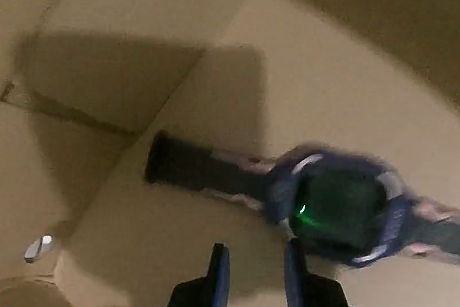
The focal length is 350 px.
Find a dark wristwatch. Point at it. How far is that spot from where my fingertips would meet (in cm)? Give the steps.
Where the fingertips would meet: pixel (255, 265), depth ≈ 12.9 cm
Dark wristwatch: pixel (350, 209), depth ≈ 14.1 cm
Forward = object depth - fingertip depth = 14.1 - 12.9 = 1.2 cm
Right of the fingertips ≈ 3.9 cm
Down from the fingertips ≈ -2.0 cm
Total distance = √(forward² + right² + down²) = √(1.2² + 3.9² + (-2.0)²) = 4.5 cm
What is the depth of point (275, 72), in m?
0.166
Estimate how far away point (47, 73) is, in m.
0.110
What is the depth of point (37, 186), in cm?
13.9
